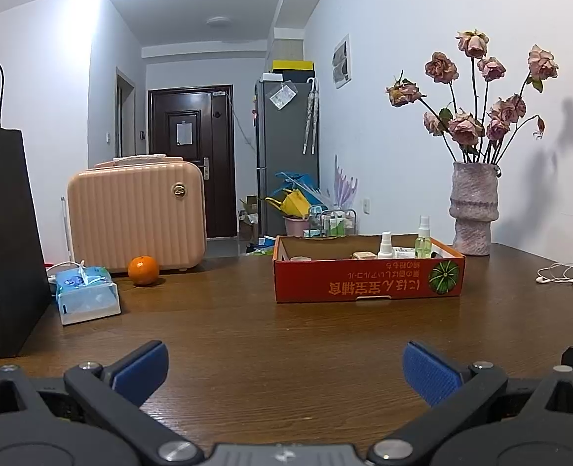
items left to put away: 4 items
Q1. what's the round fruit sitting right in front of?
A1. the pink suitcase

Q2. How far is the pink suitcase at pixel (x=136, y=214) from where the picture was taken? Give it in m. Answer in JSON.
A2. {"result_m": 0.734}

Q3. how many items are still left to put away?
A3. 4 items

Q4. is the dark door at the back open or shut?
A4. shut

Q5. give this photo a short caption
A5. a wooden table in a bright room

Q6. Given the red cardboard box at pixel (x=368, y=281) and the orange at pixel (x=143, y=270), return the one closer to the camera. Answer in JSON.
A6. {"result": "red cardboard box"}

